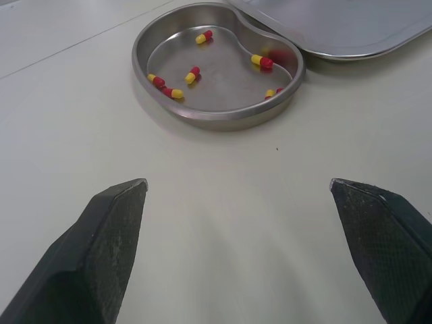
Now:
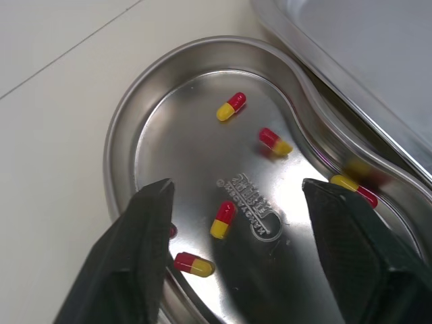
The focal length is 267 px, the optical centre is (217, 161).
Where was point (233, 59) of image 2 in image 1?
[204, 12]
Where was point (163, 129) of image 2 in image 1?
[161, 48]
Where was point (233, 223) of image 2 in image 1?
[195, 81]
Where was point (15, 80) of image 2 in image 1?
[71, 38]
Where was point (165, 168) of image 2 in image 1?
[159, 63]
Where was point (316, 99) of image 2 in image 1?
[243, 17]
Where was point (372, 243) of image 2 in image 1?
on the gripper
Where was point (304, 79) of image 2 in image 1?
[238, 11]
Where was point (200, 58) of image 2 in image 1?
[186, 13]
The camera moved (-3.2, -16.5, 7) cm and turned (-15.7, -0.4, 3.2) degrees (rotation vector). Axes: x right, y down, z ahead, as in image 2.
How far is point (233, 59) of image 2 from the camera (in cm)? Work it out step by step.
Match in image 1: (204, 12)
Lens distortion: small
Without the rotation = (204, 12) rotated by (15.7, 0.4, -3.2) degrees = (191, -103)
Shift in y = -103 - 59 = -162 px
Pixels from centre = -103 - 161 = -264 px
Depth = (focal length * move down - pixels from centre * move ahead) / shift = (267 * (-16.5) - (-264) * 7) / (-162) = (-4405.5 - (-1848)) / (-162) = -2557.5 / (-162) = 15.8 cm
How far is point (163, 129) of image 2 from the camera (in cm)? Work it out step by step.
Match in image 1: (161, 48)
Lens distortion: small
Without the rotation = (161, 48) rotated by (15.7, 0.4, -3.2) degrees = (144, -48)
Shift in y = -48 - 129 = -177 px
Pixels from centre = -48 - 161 = -209 px
Depth = (focal length * move down - pixels from centre * move ahead) / shift = (267 * (-16.5) - (-209) * 7) / (-177) = (-4405.5 - (-1463)) / (-177) = -2942.5 / (-177) = 16.6 cm
